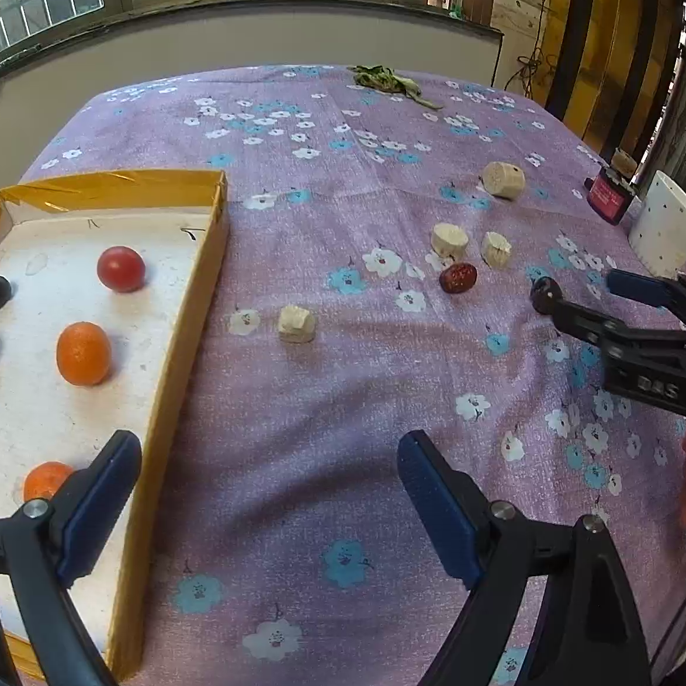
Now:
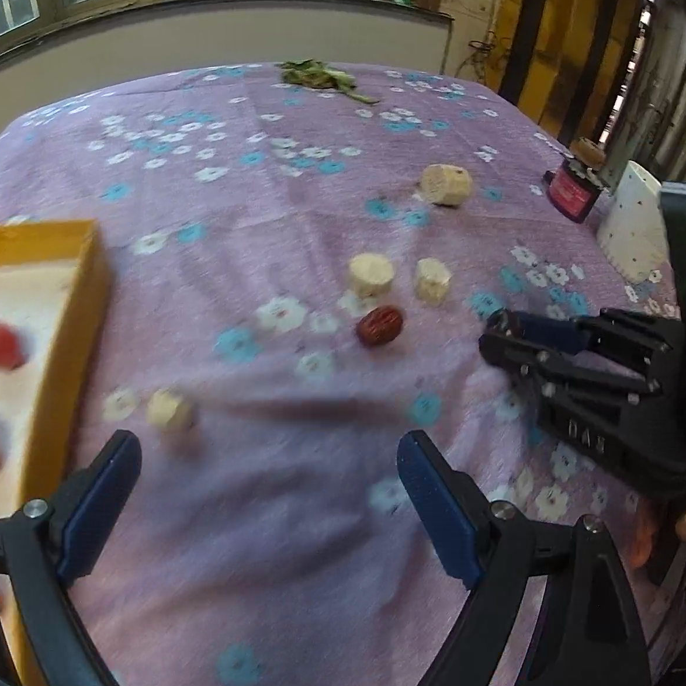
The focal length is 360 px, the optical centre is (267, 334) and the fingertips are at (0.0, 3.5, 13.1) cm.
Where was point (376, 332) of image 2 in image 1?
[456, 279]
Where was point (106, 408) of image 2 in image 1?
[232, 324]
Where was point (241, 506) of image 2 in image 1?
[355, 407]
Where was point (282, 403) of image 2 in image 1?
[388, 325]
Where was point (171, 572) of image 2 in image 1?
[290, 465]
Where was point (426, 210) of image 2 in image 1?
[488, 198]
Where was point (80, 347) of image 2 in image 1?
[213, 272]
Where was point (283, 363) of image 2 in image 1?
[386, 296]
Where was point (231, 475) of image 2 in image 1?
[347, 380]
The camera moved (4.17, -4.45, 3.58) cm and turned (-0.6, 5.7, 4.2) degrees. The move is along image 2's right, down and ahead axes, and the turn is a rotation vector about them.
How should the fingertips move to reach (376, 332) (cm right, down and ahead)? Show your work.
Same point in image 1: (456, 279)
Lens distortion: too large to triangulate
Depth ~ 18.3 cm
Right of the camera ~ 5.7 cm
Down from the camera ~ -0.1 cm
Offset = (right, down, depth) - fingertips = (5.7, -0.1, 18.3) - (0.0, 3.5, 13.1) = (5.7, -3.6, 5.2) cm
Between the fingers? no
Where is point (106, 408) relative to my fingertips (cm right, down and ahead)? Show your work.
Same point in image 1: (232, 324)
Lens distortion: too large to triangulate
Depth ~ 17.2 cm
Right of the camera ~ -8.4 cm
Down from the camera ~ 3.8 cm
Offset = (right, down, depth) - fingertips = (-8.4, 3.8, 17.2) - (0.0, 3.5, 13.1) = (-8.4, 0.3, 4.1) cm
Between the fingers? no
